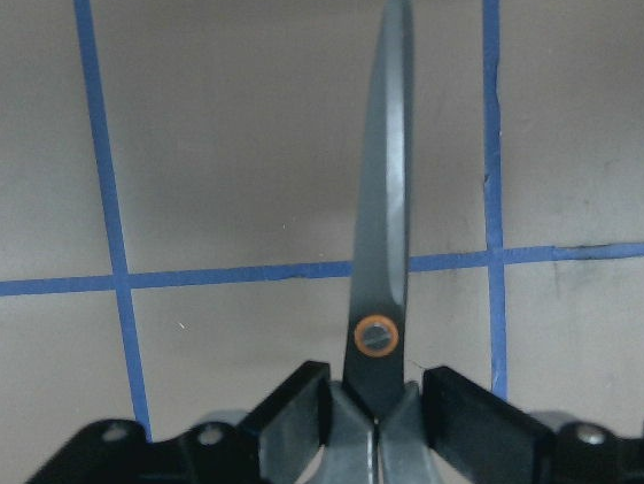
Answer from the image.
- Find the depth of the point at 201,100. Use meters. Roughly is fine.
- 0.32m
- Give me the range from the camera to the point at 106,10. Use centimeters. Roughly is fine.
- 32cm
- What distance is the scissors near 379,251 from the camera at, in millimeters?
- 138mm
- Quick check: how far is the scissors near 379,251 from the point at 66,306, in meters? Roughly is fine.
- 0.27m
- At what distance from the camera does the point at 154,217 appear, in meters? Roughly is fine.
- 0.33m
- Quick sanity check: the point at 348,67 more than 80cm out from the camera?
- Nope
